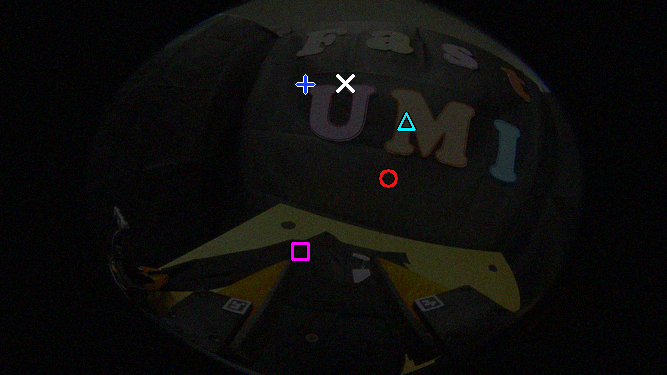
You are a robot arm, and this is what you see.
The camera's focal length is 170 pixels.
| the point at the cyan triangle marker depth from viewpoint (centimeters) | 54 |
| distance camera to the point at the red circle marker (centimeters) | 65 |
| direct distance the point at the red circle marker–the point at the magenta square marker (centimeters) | 46 |
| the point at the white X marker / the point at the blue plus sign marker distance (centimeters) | 20 |
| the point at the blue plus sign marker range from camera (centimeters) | 63 |
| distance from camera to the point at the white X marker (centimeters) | 57 |
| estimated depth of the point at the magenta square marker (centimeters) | 47 |
